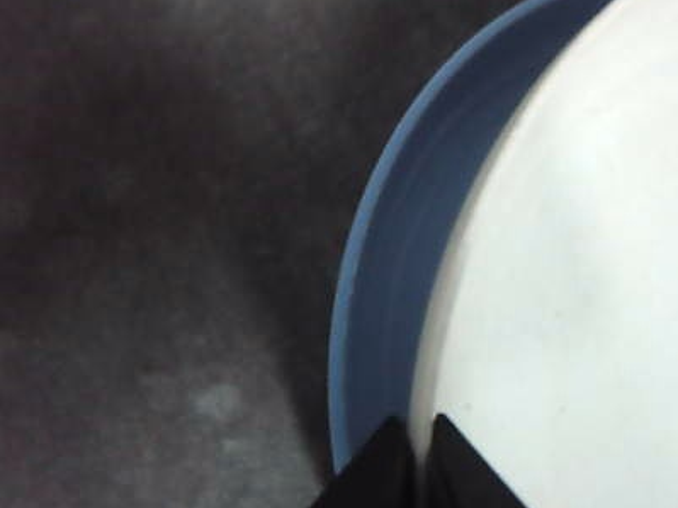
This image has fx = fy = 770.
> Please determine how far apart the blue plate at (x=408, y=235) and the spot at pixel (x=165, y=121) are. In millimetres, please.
59
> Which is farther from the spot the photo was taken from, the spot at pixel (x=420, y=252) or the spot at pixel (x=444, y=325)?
spot at pixel (x=420, y=252)
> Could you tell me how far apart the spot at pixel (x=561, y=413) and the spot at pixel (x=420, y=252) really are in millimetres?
49
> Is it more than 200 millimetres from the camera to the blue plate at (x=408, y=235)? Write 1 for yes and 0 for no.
0
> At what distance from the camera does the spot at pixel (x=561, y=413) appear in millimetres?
149
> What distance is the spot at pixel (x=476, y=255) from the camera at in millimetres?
143
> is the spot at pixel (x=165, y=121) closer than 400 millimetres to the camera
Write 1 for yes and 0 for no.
1
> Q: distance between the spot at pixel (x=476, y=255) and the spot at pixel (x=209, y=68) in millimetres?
77
